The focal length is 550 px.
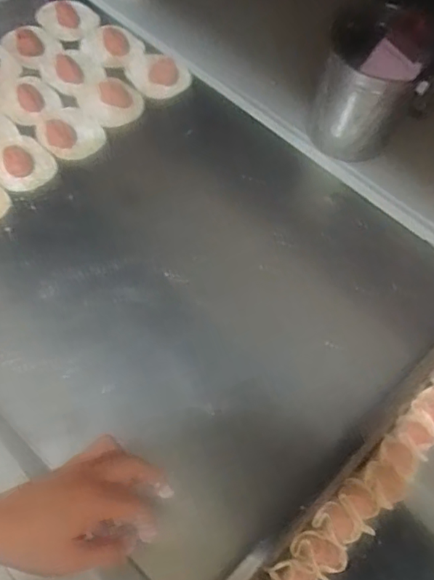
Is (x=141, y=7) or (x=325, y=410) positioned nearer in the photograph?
(x=325, y=410)

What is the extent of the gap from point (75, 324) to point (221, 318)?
0.157m

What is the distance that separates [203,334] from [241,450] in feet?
0.421

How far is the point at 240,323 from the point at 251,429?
0.117 metres

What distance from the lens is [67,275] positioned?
1.938ft

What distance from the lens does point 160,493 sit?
427 mm

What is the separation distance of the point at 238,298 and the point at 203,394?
0.395 ft

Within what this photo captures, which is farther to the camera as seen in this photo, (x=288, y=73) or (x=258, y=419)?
(x=288, y=73)

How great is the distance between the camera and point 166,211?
0.653m

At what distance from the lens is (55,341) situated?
0.551 meters

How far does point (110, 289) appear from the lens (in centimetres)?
59.3

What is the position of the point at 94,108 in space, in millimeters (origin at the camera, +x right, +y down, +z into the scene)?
(-159, -231, 716)

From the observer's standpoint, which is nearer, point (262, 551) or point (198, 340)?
point (262, 551)

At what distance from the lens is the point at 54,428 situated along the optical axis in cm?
50.8

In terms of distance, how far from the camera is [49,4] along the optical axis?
2.618ft

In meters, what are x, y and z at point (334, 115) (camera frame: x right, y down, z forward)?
(0.137, -0.206, 0.700)

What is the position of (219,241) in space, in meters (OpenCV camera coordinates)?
(0.001, -0.054, 0.641)

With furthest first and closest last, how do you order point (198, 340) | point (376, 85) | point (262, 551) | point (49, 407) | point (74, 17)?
1. point (74, 17)
2. point (376, 85)
3. point (198, 340)
4. point (49, 407)
5. point (262, 551)

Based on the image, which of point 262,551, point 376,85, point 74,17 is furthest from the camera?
point 74,17

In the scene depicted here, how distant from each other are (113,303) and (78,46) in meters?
0.391

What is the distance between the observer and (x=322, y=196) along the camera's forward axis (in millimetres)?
666

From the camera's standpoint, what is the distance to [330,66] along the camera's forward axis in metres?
0.640

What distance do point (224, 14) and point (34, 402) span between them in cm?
70.8
